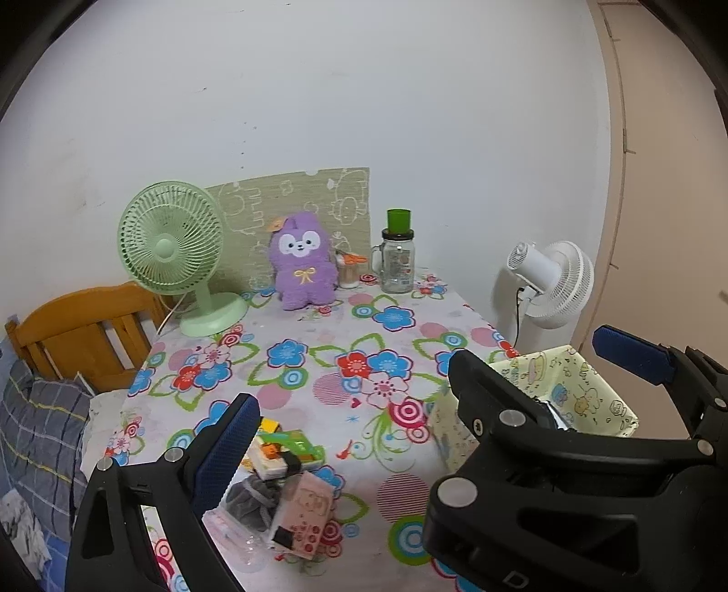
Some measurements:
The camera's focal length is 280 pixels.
**I need to know which of point (269, 351) and point (459, 374) is farther from the camera.**
The more distant is point (269, 351).

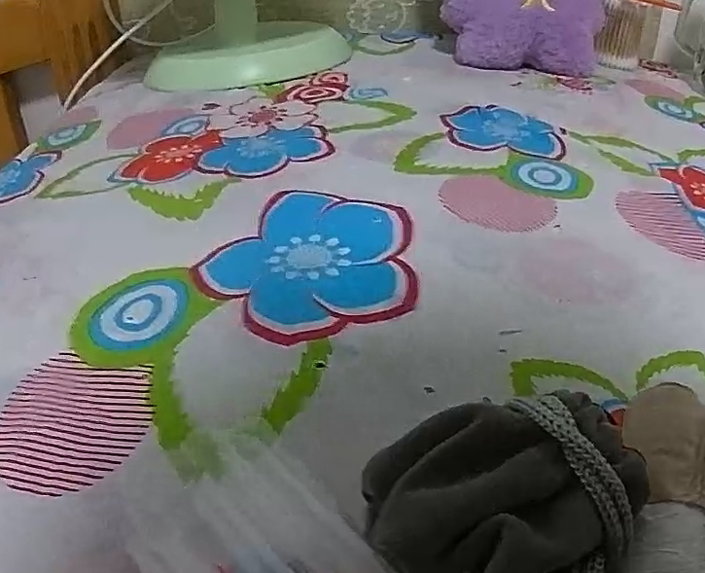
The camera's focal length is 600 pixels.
**I need to know which of point (683, 181) and point (229, 120) is farther from the camera.**
The more distant is point (229, 120).

